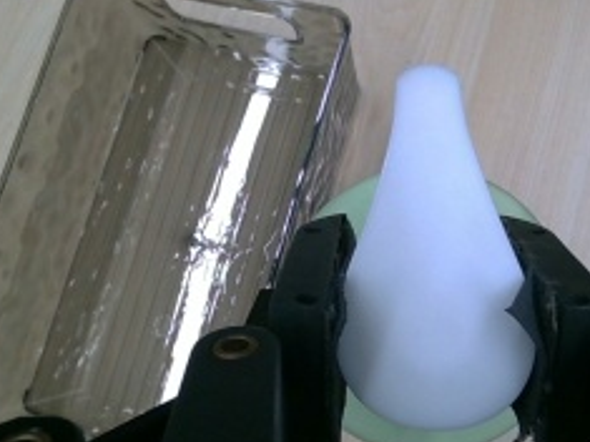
When you look at this picture and think about how far things are from the camera, which would you say is nearer, the point at (x=586, y=249) or the point at (x=61, y=227)? The point at (x=586, y=249)
i need the depth for the point at (x=124, y=46)
(in centimeters) A rough figure will do. Don't use digits. Thirty-seven centimetres
Find how much deeper the point at (x=177, y=182) is than the point at (x=295, y=264) in this image. (in centimeters) A rough figure will do. Don't use digits. Twenty-eight centimetres
Camera-to-point at (x=129, y=385) range (centimeters)? A rough figure will do. Don't use digits. Thirty-five centimetres
From the camera, how far is the point at (x=21, y=33) (centimeters)? A rough figure will do. Don't use digits. Forty-one centimetres
